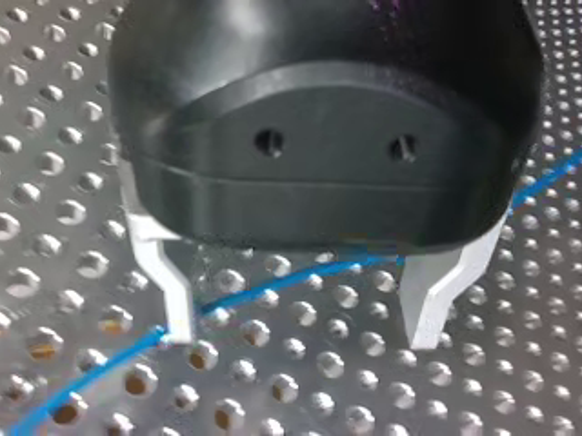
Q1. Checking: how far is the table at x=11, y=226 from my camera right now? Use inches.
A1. About 6.7 in.

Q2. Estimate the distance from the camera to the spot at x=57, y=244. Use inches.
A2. About 6.8 in.

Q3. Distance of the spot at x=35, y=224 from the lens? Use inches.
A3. About 6.8 in.

